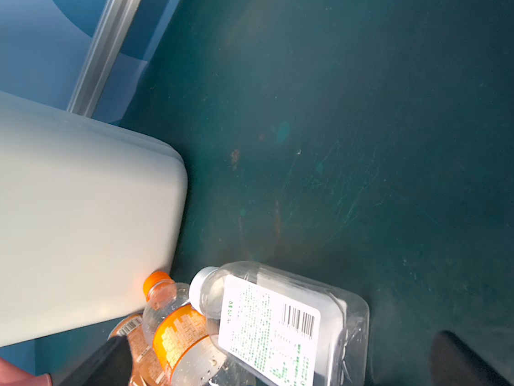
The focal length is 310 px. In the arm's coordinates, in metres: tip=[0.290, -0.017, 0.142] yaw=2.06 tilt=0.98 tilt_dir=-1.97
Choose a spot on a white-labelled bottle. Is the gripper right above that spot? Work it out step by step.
White-labelled bottle: at (287, 323)
Spot straight below the gripper: (415, 300)
Gap right in the picture ≈ -0.071 m
Gap up in the picture ≈ -0.016 m
Picture right, in the arm's axes = (cos(yaw), sin(yaw)) = (cos(2.06), sin(2.06)) = (-0.470, 0.883)
Picture up, in the arm's axes = (-sin(yaw), cos(yaw)) = (-0.883, -0.470)
Move = gap right * picture right + gap up * picture up = -0.071 * (-0.470, 0.883) + (-0.016) * (-0.883, -0.470) = (0.047, -0.055) m
New position = tip + move = (0.290, -0.017) + (0.047, -0.055) = (0.337, -0.072) m
Distance to move = sqrt(0.047^2 + (-0.055)^2) = 0.072 m
Lined up (within 0.02 m)? 0.072 >= 0.02, so no
